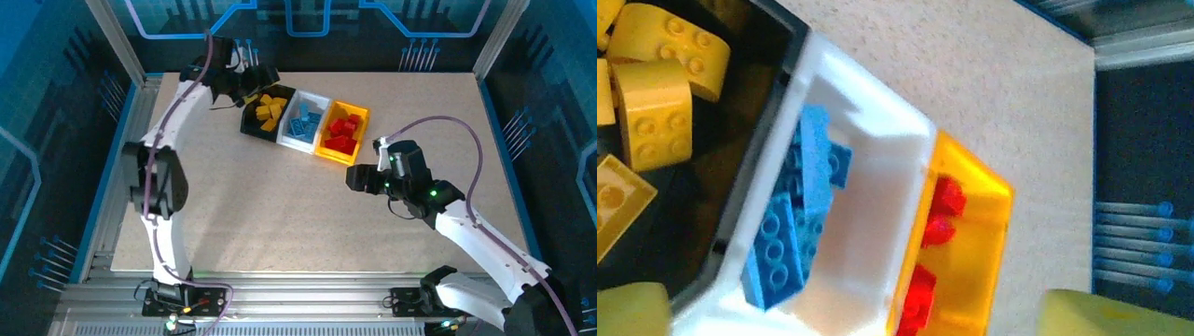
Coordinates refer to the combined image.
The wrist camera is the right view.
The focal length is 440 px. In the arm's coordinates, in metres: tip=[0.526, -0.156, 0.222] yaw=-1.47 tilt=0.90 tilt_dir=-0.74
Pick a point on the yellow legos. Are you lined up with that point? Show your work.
Yellow legos: at (655, 110)
Going straight down, the gripper lands at: (618, 236)
Offset right in the picture ≈ 0.008 m
Offset up in the picture ≈ 0.062 m
Picture right, in the arm's axes = (cos(yaw), sin(yaw)) = (cos(-1.47), sin(-1.47)) = (0.101, -0.995)
Picture up, in the arm's axes = (-sin(yaw), cos(yaw)) = (0.995, 0.101)
Move = offset right · picture right + offset up · picture up = 0.008 · (0.101, -0.995) + 0.062 · (0.995, 0.101) = (0.062, -0.002) m
Target = tip + move = (0.526, -0.156) + (0.062, -0.002) = (0.588, -0.158) m
Length of the move = √(0.062² + (-0.002)²) = 0.062 m
Lined up (within 0.02 m)? 0.062 ≥ 0.02, so no
